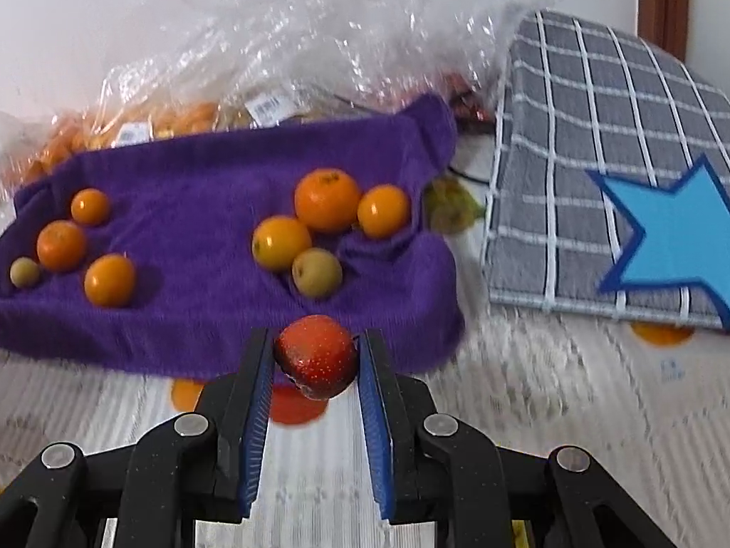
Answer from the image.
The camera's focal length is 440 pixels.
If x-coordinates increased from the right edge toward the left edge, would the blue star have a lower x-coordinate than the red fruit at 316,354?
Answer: yes
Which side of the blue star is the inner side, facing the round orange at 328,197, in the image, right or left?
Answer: left
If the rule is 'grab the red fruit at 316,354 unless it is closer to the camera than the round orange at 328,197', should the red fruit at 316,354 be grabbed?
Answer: no
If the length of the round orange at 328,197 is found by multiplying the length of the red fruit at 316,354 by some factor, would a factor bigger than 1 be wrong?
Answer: no
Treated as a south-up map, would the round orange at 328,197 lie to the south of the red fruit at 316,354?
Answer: yes
